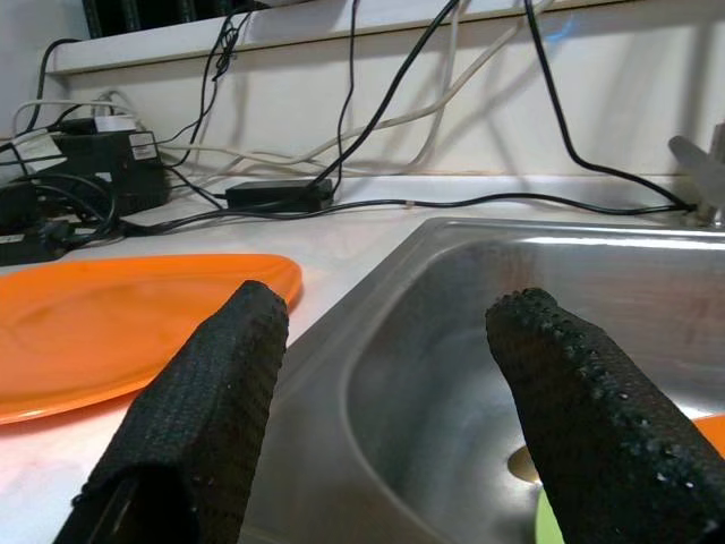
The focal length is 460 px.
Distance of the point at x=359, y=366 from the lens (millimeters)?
254 millimeters
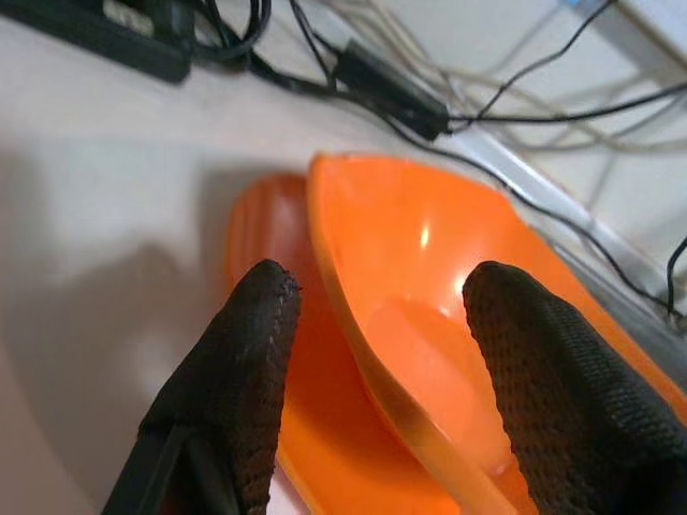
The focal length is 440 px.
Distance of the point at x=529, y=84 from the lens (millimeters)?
465 millimeters
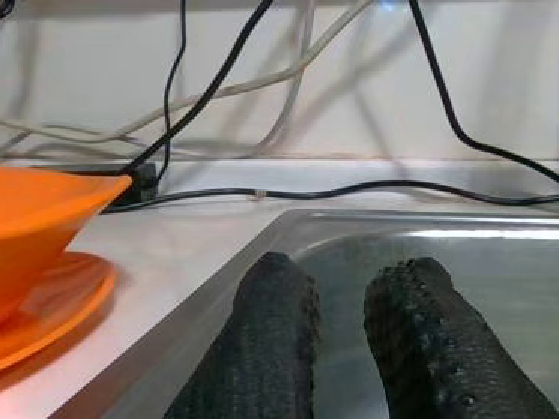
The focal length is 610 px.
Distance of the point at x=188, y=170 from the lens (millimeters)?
603 millimeters
